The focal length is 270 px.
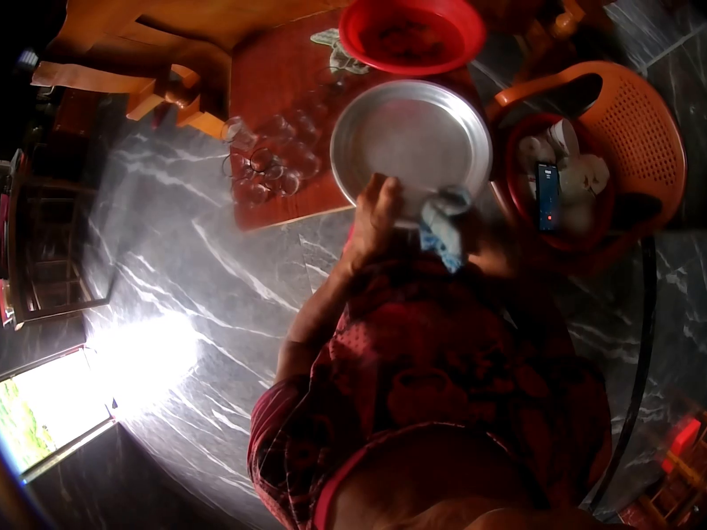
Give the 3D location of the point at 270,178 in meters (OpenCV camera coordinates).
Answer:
(-0.182, -0.186, 0.550)

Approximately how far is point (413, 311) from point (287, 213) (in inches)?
13.92

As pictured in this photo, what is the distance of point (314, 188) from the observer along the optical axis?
0.55 metres

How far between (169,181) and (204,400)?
1.23 m

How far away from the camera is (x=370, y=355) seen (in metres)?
0.29

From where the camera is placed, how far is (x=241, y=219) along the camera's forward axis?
57.1 cm

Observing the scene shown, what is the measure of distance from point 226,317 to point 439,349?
109.5 centimetres

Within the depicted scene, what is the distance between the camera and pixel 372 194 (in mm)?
343

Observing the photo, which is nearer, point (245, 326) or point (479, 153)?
point (479, 153)

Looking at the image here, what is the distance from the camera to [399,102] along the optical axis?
1.630ft

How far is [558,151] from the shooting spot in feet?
1.52

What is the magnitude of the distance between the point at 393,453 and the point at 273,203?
517mm

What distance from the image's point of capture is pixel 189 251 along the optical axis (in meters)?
1.17

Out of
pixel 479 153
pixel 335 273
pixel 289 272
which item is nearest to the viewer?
pixel 335 273

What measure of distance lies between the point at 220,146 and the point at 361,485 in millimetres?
1347

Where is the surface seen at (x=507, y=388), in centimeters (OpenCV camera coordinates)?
(14.2, 11.7, 20.6)

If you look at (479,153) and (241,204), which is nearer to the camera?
(479,153)

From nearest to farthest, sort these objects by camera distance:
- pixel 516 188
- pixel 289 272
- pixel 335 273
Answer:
1. pixel 335 273
2. pixel 516 188
3. pixel 289 272

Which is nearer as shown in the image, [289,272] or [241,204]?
[241,204]

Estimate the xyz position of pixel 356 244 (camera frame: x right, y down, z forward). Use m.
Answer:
(0.003, -0.027, 0.360)

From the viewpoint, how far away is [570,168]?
0.45 m

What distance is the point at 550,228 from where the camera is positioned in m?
0.49

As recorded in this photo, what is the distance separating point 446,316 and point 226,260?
1.07 m
